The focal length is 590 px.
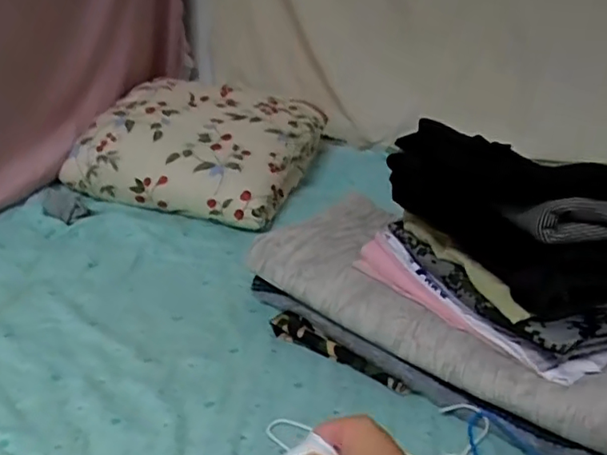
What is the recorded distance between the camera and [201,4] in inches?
71.07

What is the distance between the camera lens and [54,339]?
0.84 m

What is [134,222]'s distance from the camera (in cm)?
120.7

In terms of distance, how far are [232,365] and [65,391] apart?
214 mm

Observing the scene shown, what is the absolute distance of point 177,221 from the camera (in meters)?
1.25

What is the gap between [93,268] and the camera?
1.06 meters

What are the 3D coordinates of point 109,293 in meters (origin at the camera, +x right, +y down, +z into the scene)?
(-0.327, 0.112, 0.996)

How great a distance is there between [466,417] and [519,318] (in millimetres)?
152

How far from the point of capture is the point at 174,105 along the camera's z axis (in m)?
1.36

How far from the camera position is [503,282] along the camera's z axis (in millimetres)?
698

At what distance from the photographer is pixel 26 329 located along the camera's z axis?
0.86 m

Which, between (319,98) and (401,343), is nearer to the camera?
(401,343)

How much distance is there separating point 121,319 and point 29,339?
13.1 centimetres

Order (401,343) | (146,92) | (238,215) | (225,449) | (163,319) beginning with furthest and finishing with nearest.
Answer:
1. (146,92)
2. (238,215)
3. (163,319)
4. (401,343)
5. (225,449)

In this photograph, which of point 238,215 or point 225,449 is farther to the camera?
point 238,215

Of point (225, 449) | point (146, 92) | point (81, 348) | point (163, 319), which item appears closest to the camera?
point (225, 449)

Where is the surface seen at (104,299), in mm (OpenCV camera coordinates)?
(-331, 120, 980)

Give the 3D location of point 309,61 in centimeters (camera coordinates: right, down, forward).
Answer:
(1.6, -47.2, 167.5)

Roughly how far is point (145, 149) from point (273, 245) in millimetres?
539

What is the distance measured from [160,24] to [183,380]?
1.24m

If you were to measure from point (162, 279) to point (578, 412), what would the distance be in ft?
2.30

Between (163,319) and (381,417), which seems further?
(163,319)

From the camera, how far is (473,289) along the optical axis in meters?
0.73
